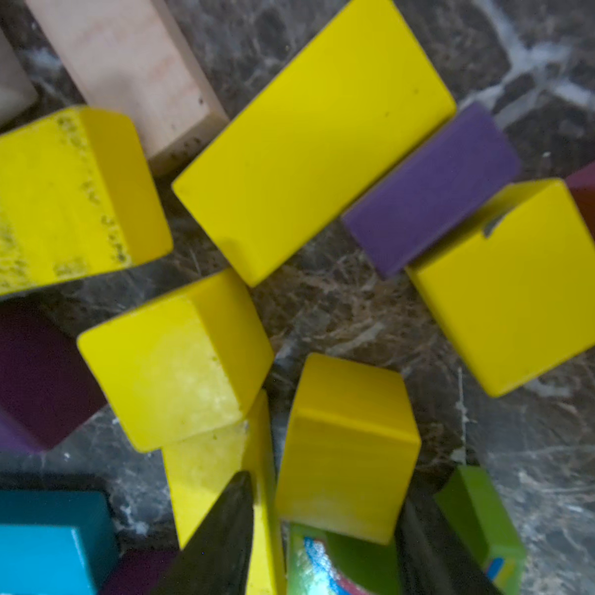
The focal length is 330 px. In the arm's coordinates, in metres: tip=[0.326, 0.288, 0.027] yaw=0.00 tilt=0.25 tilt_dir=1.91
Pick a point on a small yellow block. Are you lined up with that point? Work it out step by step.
Small yellow block: at (346, 443)
Spot straight below the gripper: (324, 485)
Offset right in the picture ≈ 0.006 m
Offset up in the picture ≈ 0.021 m
Picture right, in the arm's axes = (cos(yaw), sin(yaw)) = (cos(0.00), sin(0.00)) = (1.000, 0.000)
Picture up, in the arm's axes = (-sin(yaw), cos(yaw)) = (0.000, 1.000)
Move = offset right × picture right + offset up × picture up = 0.006 × (1.000, 0.000) + 0.021 × (0.000, 1.000) = (0.006, 0.021) m
New position = tip + move = (0.326, 0.288) + (0.006, 0.021) = (0.332, 0.309) m
Distance to move = √(0.006² + 0.021²) = 0.022 m
Lined up (within 0.02 m)? 0.022 ≥ 0.02, so no
